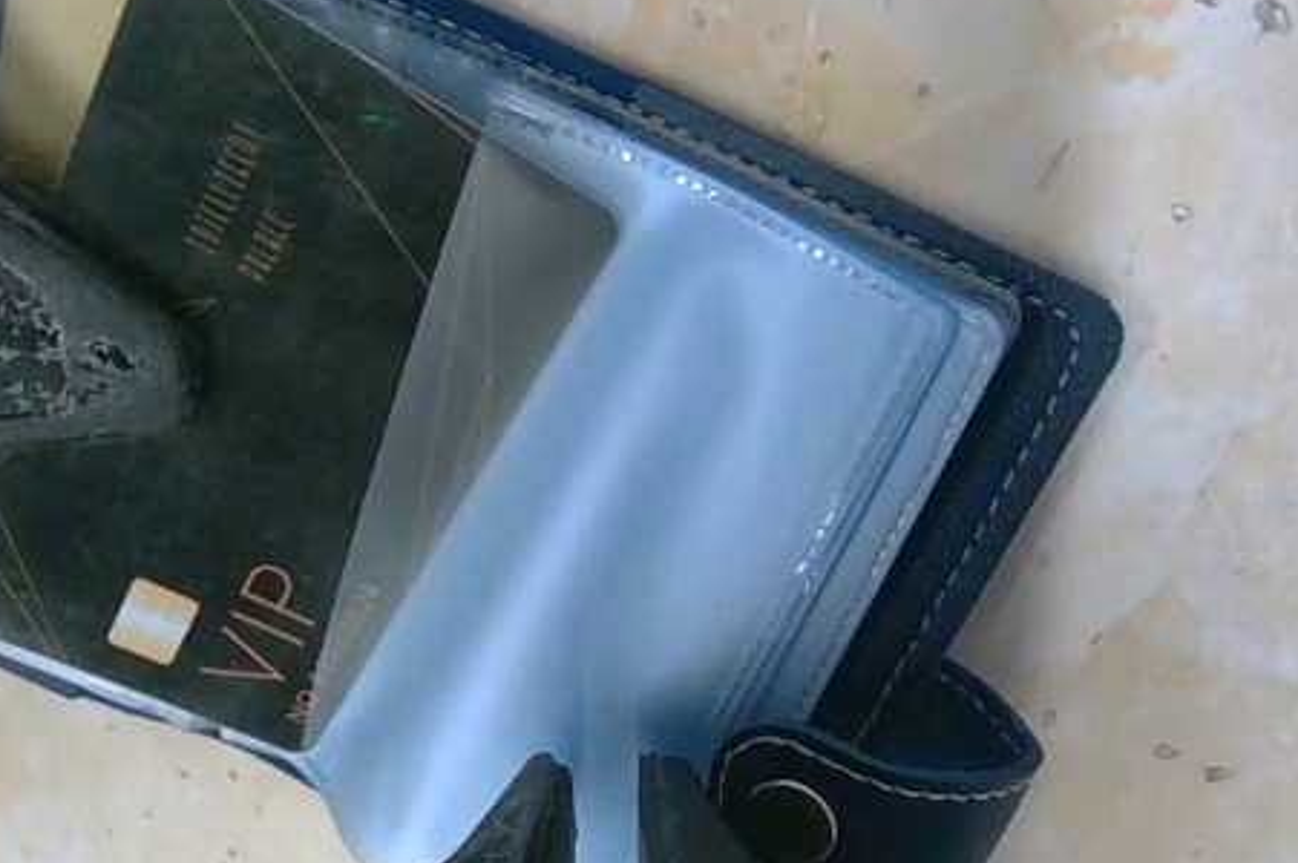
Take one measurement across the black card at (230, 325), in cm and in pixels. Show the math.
Actual span ≈ 8.1 cm
Opposite edges: (99, 674), (337, 44)
Apparent span = √((337 − 99)² + (674 − 44)²) = 673 px
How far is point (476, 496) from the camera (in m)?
0.14
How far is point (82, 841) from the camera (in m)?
0.20
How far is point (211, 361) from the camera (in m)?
0.14
